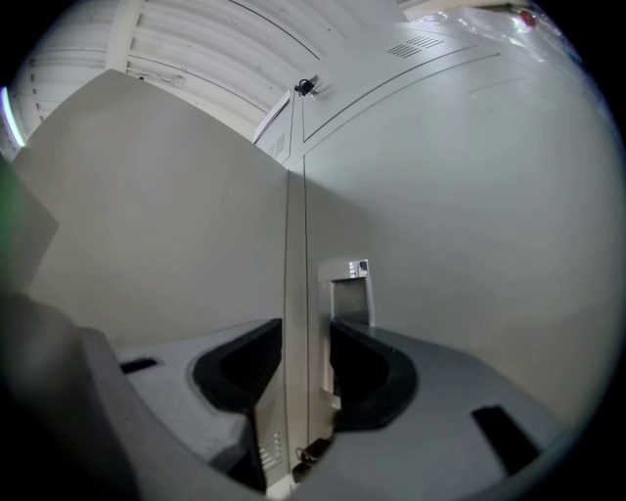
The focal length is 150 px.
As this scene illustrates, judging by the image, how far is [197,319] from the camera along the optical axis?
0.09 m

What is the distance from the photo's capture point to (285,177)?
6.78 inches

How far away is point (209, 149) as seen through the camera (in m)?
0.11

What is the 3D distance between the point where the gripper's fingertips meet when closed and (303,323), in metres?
0.02

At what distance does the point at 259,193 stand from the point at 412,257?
5.49 inches

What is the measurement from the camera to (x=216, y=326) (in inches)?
3.70

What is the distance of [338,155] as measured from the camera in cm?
12.4

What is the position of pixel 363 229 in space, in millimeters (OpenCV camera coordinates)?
(42, -15, 105)

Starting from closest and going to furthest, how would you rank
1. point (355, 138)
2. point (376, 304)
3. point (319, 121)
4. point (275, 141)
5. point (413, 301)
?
point (413, 301) < point (376, 304) < point (355, 138) < point (319, 121) < point (275, 141)

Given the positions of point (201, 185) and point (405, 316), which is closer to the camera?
point (405, 316)

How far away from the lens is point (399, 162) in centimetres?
8.1

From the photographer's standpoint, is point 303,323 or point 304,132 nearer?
point 303,323

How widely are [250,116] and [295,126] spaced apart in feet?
5.37

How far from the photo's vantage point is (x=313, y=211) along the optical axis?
0.438 ft

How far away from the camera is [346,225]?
4.50 inches

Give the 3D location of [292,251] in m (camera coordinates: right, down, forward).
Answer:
(-0.014, 0.002, 0.143)

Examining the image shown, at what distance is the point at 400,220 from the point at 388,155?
0.171 ft

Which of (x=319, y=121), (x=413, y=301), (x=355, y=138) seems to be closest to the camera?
(x=413, y=301)

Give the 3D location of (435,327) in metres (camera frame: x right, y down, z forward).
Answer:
(0.061, 0.037, 0.052)

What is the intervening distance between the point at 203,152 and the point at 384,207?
6.45 inches

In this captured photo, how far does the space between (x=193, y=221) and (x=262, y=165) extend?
0.10 metres

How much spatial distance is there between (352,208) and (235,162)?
11.8cm

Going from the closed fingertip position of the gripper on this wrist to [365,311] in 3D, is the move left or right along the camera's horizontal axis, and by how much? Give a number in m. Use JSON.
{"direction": "right", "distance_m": 0.047}

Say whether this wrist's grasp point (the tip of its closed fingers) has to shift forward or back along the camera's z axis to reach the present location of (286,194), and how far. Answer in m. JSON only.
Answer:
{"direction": "forward", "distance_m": 0.061}

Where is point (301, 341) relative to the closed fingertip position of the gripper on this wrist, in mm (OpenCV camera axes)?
(3, 27, 10)

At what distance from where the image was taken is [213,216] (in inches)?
4.27
